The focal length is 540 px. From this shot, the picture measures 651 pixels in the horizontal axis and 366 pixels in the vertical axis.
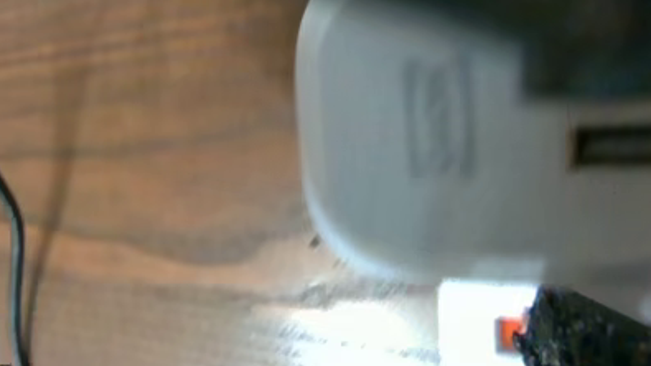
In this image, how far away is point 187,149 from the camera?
0.162 m

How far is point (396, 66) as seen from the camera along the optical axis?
7.6cm

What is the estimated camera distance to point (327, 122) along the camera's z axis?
82 mm

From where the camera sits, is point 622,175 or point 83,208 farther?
point 83,208

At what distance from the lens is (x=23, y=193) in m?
0.196

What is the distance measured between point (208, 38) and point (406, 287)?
3.48 inches

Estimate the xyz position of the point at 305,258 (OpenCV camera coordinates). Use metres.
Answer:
(-0.006, 0.021, 0.152)

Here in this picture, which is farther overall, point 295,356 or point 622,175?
point 295,356

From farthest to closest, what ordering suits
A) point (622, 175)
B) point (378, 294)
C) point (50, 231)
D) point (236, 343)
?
point (50, 231)
point (236, 343)
point (378, 294)
point (622, 175)

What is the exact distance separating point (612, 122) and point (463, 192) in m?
0.019

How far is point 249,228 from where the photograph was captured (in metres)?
0.158

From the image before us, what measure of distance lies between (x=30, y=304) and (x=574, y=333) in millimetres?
197

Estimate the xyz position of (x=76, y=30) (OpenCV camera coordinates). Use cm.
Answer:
(-8.6, -5.3, 17.2)

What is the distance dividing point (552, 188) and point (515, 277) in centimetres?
1.3

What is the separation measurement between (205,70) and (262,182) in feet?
0.124

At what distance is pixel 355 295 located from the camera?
149 millimetres

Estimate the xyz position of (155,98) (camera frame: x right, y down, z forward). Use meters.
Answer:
(-0.054, -0.027, 0.163)

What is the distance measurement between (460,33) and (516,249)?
0.094 ft

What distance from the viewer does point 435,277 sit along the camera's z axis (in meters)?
0.080

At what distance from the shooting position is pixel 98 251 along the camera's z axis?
184mm

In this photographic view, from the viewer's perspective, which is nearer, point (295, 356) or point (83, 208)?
point (295, 356)

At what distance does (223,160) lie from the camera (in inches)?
6.20

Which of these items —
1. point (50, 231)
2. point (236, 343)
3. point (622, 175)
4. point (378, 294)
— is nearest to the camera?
point (622, 175)
